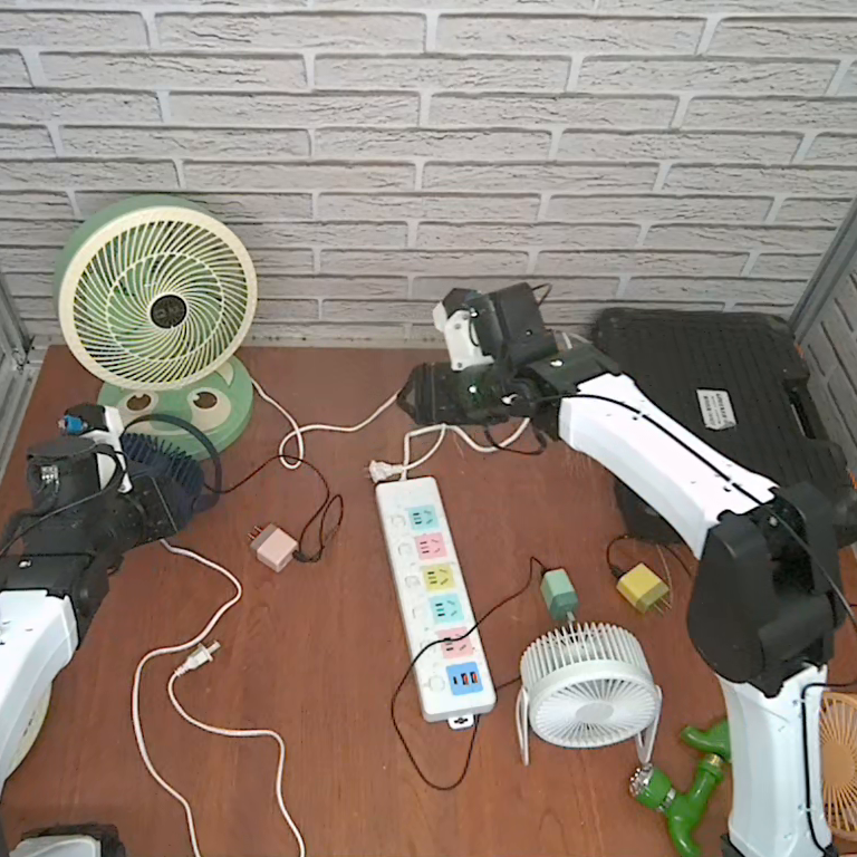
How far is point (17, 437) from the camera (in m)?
1.122
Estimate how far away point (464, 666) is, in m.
0.884
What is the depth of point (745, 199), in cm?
107.0
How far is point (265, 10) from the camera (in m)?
0.886
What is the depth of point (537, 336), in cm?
75.5
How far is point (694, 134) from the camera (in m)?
1.003
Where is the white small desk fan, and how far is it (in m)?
(585, 685), 0.772 m
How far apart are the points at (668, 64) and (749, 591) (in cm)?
66.4
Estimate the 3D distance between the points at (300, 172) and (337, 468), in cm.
38.8
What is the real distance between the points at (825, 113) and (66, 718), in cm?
112.3
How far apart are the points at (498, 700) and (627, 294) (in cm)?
64.6
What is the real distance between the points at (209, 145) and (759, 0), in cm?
64.4
